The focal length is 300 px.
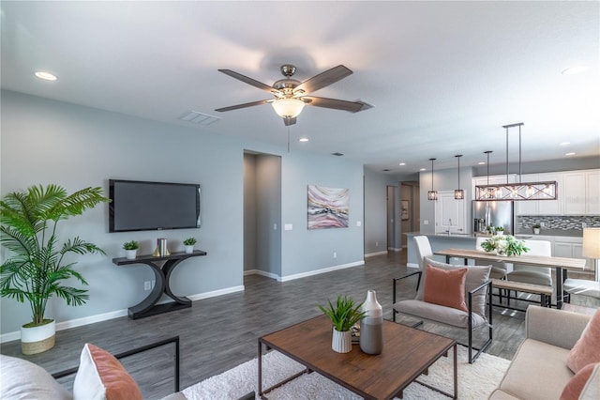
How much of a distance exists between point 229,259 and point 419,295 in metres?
3.09

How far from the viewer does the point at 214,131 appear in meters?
4.82

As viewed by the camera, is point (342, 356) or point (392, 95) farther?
point (392, 95)

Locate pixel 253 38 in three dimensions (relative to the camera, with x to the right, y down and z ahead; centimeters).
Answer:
(-34, -119, 218)

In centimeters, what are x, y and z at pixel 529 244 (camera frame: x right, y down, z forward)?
(356, 69, 459)

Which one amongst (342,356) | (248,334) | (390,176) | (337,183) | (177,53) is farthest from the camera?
(390,176)

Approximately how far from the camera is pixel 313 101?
2537 millimetres

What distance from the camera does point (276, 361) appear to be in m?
2.73

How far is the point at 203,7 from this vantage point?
6.07ft

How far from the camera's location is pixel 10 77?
114 inches

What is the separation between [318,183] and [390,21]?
15.9ft

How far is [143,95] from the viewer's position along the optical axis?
3.30 meters

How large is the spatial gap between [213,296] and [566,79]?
17.1 ft

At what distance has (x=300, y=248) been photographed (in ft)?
20.9

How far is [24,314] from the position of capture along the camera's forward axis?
3316mm

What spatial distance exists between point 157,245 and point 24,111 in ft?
6.98

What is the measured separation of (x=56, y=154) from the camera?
11.6ft

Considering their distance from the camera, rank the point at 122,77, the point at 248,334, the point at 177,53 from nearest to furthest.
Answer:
the point at 177,53 → the point at 122,77 → the point at 248,334

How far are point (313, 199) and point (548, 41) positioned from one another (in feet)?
15.8

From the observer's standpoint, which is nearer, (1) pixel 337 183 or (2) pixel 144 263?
(2) pixel 144 263

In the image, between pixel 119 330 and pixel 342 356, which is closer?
pixel 342 356

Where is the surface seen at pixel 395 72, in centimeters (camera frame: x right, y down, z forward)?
(88, -117, 273)

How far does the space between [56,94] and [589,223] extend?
10.4 m
